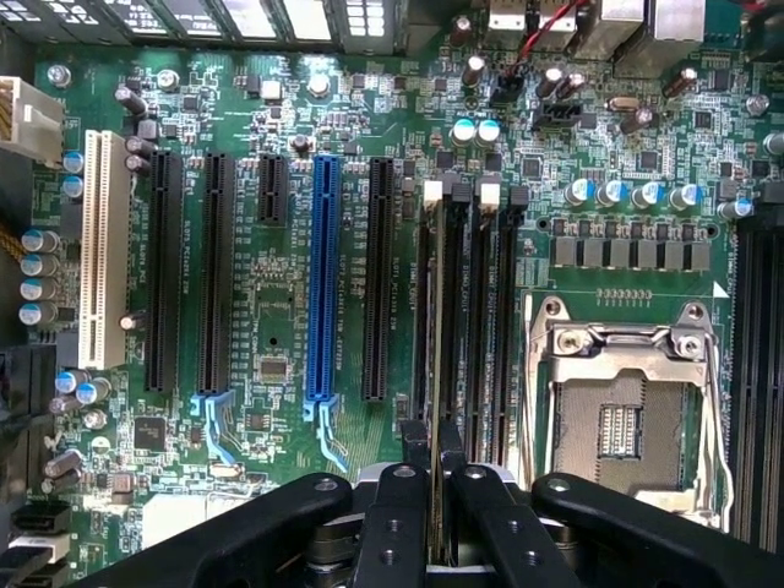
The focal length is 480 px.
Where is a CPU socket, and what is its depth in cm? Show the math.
Location: (619, 423)
Endpoints: (522, 407), (720, 414)
Span in pixels = sqrt((720 - 522)**2 + (414 - 407)**2) = 198 px
Actual span ~ 7.6 cm
Depth = focal length * actual span / span in pixels = 480 * 7.6 / 198 = 18.4 cm
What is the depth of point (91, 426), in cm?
18.2
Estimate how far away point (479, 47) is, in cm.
18.4
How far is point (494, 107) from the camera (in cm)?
18.5
